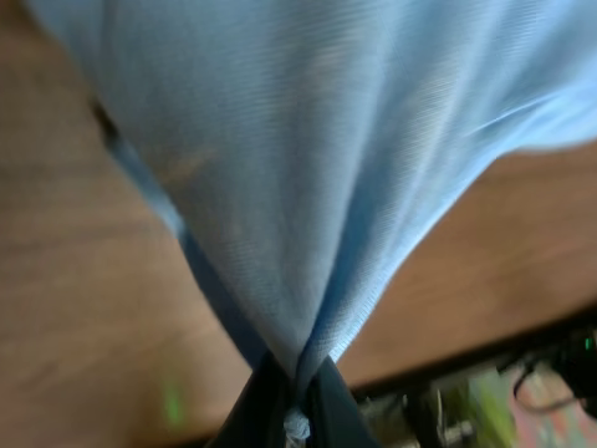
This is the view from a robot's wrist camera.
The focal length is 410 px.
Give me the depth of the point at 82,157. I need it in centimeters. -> approx. 12.2 centimeters
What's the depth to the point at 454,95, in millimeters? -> approx. 152 millimeters
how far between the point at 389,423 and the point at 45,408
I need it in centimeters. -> approx. 37.7 centimeters
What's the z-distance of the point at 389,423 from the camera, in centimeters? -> approx. 47.5 centimeters
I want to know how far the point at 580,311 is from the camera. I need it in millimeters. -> approx. 512 millimeters
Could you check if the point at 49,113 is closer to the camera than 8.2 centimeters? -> no
